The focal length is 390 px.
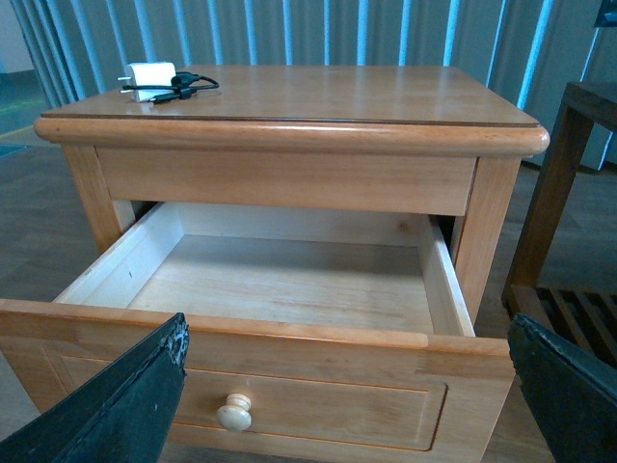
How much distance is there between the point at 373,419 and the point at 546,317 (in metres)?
0.630

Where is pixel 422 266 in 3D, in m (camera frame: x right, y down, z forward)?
(0.138, 0.037, 0.465)

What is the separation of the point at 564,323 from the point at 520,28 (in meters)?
1.145

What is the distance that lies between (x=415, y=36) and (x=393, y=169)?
1295 millimetres

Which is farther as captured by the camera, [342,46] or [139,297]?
[342,46]

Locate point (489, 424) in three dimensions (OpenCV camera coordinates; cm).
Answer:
(12.6, 13.2, 26.6)

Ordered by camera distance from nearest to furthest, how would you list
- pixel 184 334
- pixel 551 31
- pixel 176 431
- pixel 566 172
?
pixel 184 334 → pixel 176 431 → pixel 566 172 → pixel 551 31

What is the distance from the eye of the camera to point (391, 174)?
1.165 feet

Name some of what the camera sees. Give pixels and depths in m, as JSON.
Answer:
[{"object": "drawer", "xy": [289, 280], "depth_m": 0.466}, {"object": "round pale knob", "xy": [234, 413], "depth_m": 0.265}]

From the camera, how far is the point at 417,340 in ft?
0.786

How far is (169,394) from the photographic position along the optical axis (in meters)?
0.088

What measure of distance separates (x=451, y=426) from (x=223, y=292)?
0.277 metres

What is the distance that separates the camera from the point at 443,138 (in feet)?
1.058

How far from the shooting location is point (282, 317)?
0.411 meters

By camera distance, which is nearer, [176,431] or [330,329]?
[330,329]

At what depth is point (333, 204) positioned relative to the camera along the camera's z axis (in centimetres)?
38.2

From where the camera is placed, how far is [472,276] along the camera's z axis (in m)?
0.410

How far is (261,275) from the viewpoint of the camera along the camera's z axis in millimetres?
474
